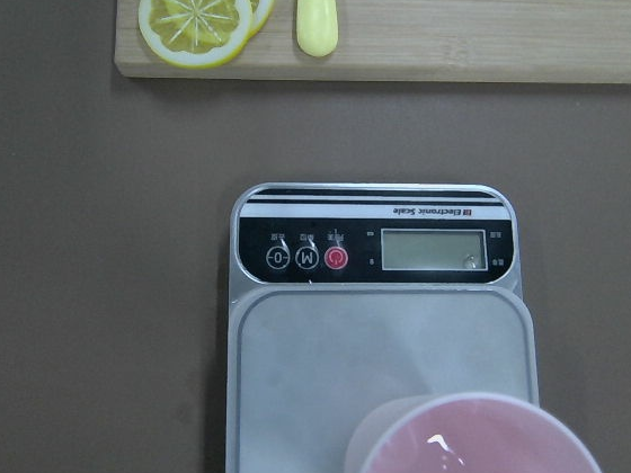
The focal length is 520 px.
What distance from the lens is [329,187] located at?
0.268 metres

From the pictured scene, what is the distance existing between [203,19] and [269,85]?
49mm

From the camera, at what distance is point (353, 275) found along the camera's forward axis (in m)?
0.260

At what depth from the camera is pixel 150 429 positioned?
0.261 meters

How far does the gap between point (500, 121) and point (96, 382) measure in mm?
262

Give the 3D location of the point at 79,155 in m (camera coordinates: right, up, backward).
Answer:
(-0.127, 0.043, -0.282)

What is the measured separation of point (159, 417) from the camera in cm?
26.2

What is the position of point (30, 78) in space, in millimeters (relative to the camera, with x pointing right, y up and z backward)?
(-157, 87, -288)

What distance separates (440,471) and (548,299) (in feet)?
0.390

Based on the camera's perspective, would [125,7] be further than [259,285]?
Yes

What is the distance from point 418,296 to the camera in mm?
246

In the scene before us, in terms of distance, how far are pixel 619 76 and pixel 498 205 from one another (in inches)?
4.59

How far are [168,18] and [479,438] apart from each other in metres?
0.251

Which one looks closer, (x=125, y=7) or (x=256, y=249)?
(x=256, y=249)

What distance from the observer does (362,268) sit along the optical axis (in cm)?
26.1

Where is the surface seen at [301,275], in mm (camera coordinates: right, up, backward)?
(-7, -19, -258)

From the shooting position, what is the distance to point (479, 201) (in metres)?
0.272

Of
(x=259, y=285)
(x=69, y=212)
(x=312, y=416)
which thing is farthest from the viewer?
(x=69, y=212)

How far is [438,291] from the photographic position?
0.248 m

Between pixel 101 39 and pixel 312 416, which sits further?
pixel 101 39

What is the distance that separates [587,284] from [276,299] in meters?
0.176

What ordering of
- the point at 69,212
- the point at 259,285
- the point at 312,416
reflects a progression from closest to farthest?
1. the point at 312,416
2. the point at 259,285
3. the point at 69,212

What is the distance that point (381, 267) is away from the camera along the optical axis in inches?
10.30
